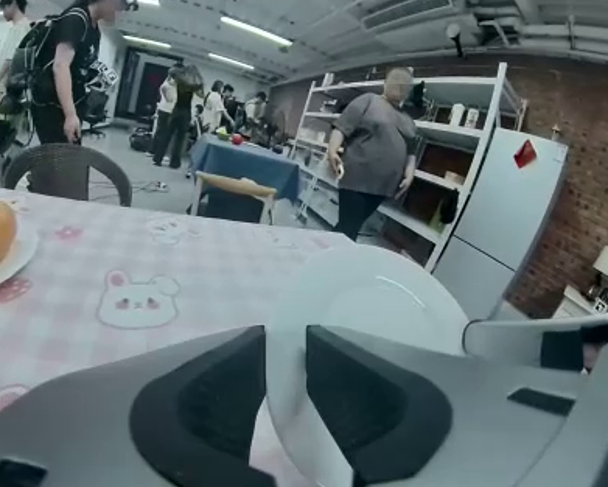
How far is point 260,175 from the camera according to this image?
139.7 cm

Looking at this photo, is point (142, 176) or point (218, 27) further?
point (218, 27)

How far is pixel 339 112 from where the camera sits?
9.463 ft

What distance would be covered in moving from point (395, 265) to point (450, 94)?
2.578m

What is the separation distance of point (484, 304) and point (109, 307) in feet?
6.543

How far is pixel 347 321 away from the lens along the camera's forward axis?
0.135 metres

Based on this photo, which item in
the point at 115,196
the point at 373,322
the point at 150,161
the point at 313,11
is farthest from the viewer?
the point at 150,161

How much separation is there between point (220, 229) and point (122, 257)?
0.174 m

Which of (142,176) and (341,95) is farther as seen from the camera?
(341,95)

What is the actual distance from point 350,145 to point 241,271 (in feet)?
4.889

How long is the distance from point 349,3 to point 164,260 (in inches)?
132.41

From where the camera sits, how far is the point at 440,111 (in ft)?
7.347

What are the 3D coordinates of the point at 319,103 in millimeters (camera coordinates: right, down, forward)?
(327, -2590, 3894)

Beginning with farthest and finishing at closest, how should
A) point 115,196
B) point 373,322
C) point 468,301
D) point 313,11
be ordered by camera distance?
point 313,11 → point 115,196 → point 468,301 → point 373,322

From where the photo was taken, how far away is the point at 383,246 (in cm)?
259.0

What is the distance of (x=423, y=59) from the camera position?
7.770 ft

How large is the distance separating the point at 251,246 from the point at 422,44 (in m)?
3.452

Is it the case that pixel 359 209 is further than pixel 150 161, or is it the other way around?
pixel 150 161

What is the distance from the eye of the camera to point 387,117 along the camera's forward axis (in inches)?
55.50

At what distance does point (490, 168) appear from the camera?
4.650 ft

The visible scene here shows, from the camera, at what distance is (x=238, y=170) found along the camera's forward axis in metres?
1.316

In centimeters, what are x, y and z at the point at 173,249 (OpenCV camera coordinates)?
(-17.4, 1.2, 28.7)

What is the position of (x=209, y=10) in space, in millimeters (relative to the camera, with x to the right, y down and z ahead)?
(-1643, -4144, 2765)
